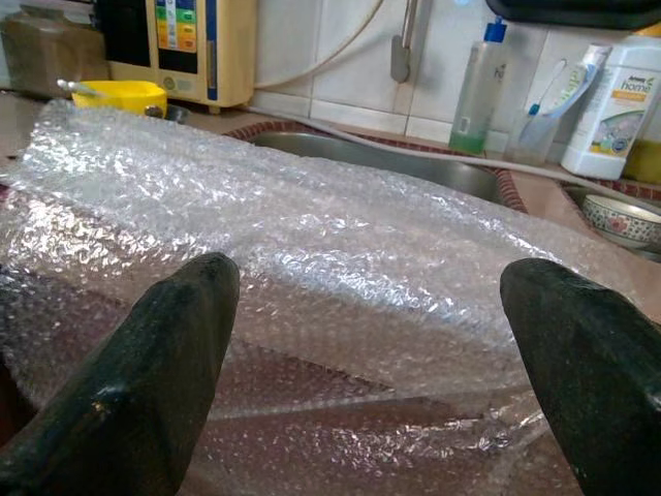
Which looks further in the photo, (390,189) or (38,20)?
(38,20)

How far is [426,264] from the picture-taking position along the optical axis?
26.6cm

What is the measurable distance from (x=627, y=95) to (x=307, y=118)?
522 millimetres

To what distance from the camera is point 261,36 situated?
0.781 meters

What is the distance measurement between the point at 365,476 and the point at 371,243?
197 millimetres

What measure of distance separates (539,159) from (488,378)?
527 mm

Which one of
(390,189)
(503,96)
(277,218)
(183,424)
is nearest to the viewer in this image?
(183,424)

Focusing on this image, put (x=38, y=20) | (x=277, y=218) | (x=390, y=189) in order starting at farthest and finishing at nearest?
(x=38, y=20) > (x=390, y=189) > (x=277, y=218)

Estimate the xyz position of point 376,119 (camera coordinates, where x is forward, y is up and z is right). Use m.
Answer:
(0.782, 0.231, 0.091)

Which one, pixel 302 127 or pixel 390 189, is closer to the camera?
pixel 390 189

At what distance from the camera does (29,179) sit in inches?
12.90

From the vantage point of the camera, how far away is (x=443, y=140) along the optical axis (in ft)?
2.504

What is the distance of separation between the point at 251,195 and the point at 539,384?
25.0cm

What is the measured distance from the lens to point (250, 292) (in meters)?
0.278

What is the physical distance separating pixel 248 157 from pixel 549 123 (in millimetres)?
506

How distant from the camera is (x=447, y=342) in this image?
0.250 metres

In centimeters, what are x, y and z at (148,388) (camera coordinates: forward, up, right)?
(5.8, -2.1, -2.5)

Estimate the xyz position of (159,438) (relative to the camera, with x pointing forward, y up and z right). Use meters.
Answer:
(0.062, -0.029, -0.025)

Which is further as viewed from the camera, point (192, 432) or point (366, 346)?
point (366, 346)

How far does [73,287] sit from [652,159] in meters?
0.804

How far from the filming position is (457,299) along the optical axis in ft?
0.823

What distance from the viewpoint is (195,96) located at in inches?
27.03

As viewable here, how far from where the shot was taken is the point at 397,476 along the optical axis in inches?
12.33
